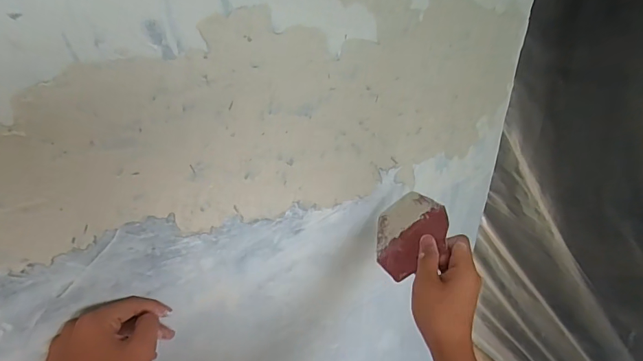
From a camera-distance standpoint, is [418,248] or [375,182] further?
[375,182]

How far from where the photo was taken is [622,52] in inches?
22.36

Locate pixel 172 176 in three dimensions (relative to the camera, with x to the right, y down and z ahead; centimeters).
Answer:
(-13.3, -0.3, 35.4)

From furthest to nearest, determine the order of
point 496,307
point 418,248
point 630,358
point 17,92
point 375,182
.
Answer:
point 496,307 > point 630,358 > point 375,182 > point 418,248 > point 17,92

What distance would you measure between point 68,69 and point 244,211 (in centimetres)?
20.1

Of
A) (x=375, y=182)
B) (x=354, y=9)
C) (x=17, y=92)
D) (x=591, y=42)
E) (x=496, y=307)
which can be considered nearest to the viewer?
(x=17, y=92)

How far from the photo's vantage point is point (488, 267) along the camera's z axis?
1142 millimetres

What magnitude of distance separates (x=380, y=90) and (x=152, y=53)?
24.3cm

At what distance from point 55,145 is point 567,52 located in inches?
27.71

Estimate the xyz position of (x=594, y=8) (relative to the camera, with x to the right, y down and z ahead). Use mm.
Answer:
(398, -251, 579)

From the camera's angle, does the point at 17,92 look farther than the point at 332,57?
No

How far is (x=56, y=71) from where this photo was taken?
27.1 centimetres

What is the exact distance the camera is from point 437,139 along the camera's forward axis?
53.8 centimetres

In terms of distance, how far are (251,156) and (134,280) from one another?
6.39 inches

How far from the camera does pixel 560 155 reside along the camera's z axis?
72.1cm

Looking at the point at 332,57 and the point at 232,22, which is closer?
the point at 232,22

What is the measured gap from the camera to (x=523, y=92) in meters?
0.72

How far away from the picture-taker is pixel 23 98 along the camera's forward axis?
26.7 cm

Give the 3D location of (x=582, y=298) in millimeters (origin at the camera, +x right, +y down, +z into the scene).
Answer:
(574, 261, 874)

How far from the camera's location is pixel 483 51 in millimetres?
513

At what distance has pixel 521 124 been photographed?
746 millimetres

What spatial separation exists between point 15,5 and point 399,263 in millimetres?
401

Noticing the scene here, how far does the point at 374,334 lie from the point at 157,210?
470 millimetres
